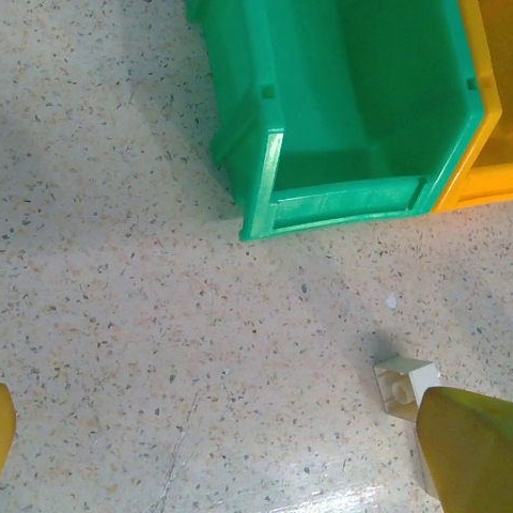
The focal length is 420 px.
> Which way to the yellow container at (503, 168) from the tool tip, left or right?
(1) right (2) left
1
> Can you tell how far the yellow container at (503, 168) is from the camera?
(1) 2.456m (2) 1.149m (3) 0.537m (4) 0.251m
4
